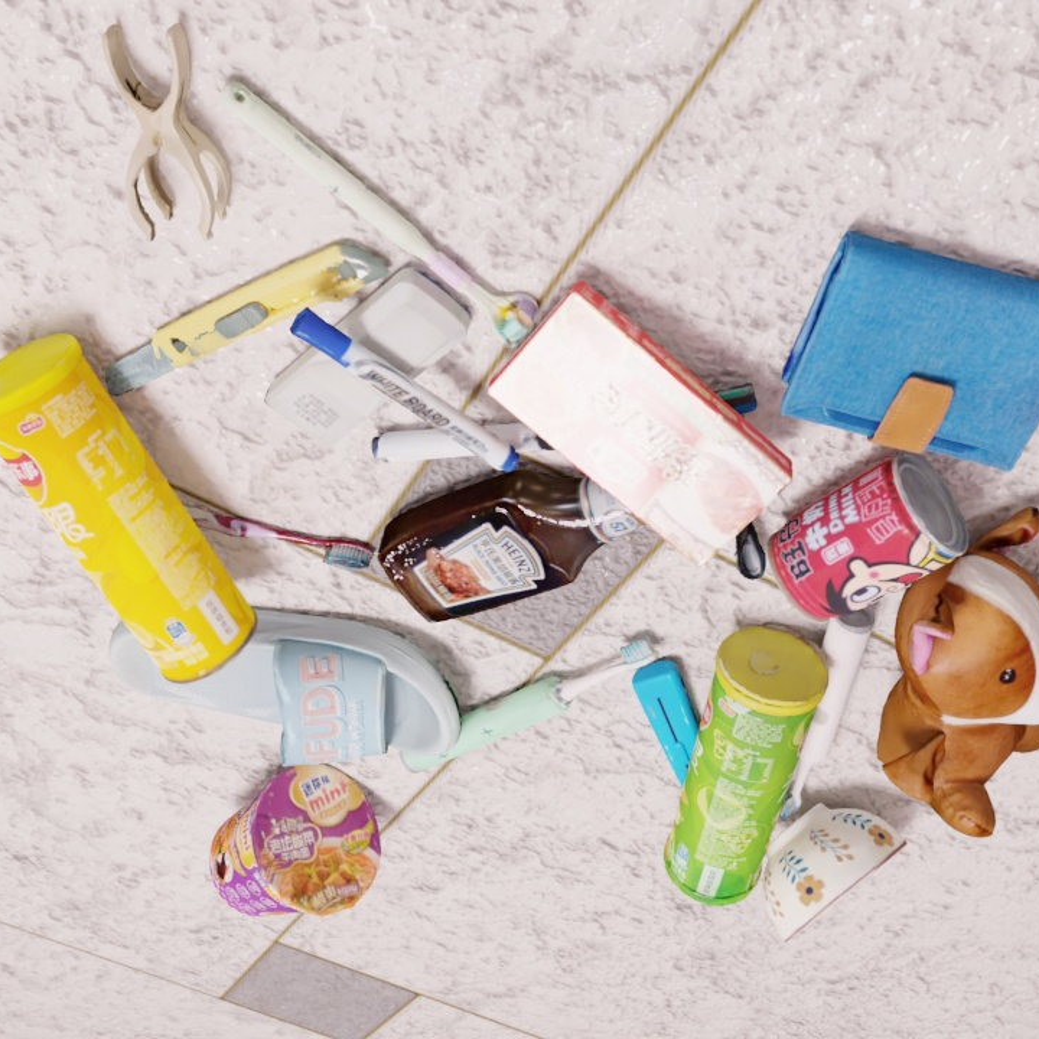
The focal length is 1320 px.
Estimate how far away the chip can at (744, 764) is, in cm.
88.8
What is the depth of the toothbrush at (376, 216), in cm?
65.7
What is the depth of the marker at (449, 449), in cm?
75.5
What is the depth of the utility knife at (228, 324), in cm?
71.9
